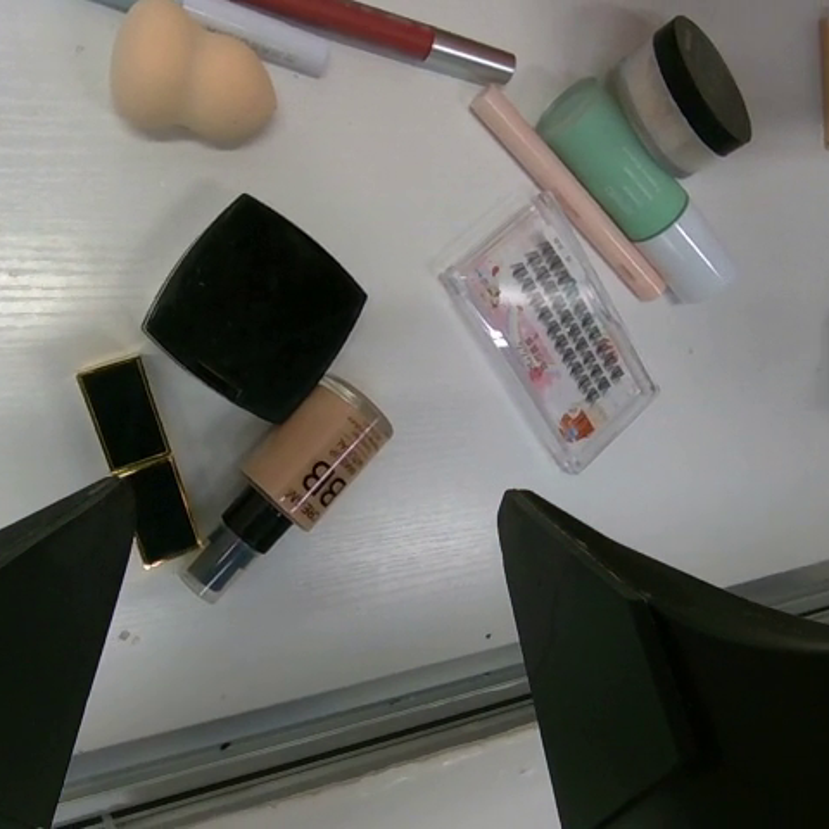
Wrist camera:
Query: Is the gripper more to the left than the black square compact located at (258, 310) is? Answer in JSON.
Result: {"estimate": false}
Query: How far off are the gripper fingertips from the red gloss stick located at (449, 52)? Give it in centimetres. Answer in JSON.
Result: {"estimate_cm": 21.4}
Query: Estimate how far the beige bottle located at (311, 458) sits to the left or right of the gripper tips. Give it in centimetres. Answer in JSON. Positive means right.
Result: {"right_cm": -0.5}
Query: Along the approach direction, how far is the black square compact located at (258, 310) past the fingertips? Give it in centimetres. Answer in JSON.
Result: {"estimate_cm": 10.6}
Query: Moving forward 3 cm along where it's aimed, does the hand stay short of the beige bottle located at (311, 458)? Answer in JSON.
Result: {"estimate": true}
